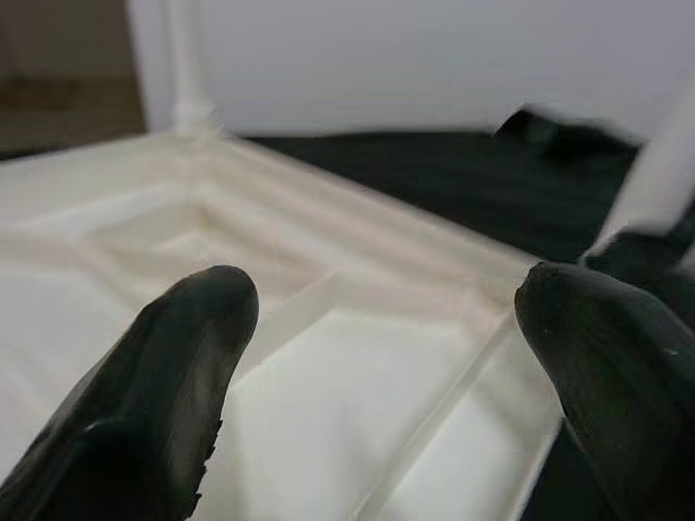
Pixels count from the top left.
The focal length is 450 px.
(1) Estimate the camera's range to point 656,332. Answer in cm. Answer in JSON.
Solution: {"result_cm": 6.6}
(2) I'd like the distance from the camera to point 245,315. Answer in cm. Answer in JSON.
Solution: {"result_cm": 9.2}
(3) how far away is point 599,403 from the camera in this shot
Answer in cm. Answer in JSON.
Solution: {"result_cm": 7.2}
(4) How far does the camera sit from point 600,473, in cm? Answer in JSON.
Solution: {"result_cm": 7.0}
